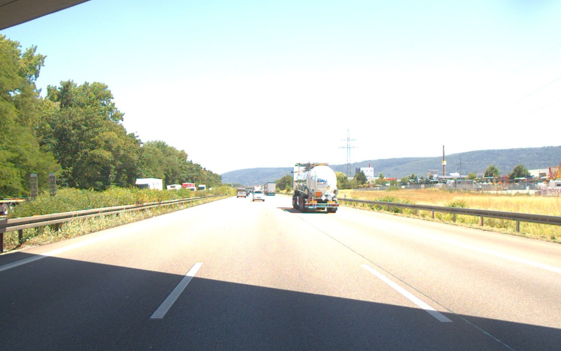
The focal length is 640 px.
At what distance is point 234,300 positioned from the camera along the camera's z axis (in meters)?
8.72

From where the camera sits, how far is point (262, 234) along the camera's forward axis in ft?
71.8

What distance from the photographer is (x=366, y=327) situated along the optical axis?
7175 mm

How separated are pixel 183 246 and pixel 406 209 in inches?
1201

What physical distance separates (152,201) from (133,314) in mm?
30536

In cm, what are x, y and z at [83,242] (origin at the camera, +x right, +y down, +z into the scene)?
(-557, 180, 1795)

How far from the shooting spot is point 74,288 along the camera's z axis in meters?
9.70

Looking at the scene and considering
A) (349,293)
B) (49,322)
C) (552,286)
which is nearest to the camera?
(49,322)

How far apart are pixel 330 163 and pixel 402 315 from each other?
123ft

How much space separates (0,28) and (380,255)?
9.92 meters

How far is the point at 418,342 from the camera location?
6.46 m

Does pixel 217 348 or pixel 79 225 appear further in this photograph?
pixel 79 225

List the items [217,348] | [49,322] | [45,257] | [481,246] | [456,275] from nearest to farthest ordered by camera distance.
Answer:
[217,348] → [49,322] → [456,275] → [45,257] → [481,246]

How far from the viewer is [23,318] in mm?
7383

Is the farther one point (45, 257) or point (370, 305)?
point (45, 257)

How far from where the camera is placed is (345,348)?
6.16 metres

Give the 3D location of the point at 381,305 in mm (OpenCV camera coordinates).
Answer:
(1342, 1643, 8444)

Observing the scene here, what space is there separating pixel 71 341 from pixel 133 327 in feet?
2.57

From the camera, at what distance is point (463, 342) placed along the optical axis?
21.2 ft

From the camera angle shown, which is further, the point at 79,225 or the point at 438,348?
the point at 79,225

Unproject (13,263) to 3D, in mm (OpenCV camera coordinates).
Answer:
(-5352, 1686, 12678)

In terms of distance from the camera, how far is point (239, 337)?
6587mm

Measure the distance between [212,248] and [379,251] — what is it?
14.0ft
